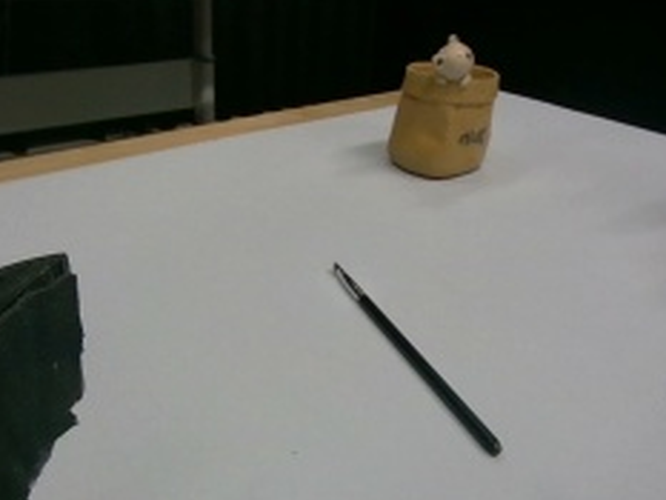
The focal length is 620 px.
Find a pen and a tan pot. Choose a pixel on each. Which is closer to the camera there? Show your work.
Pen: pixel (453, 401), depth ~ 25.7 cm
Tan pot: pixel (444, 110), depth ~ 46.5 cm
Comparison: 25.7 < 46.5
Closer to the camera: pen
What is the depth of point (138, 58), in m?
2.143
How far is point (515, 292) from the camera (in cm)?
34.5
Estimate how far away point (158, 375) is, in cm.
26.3
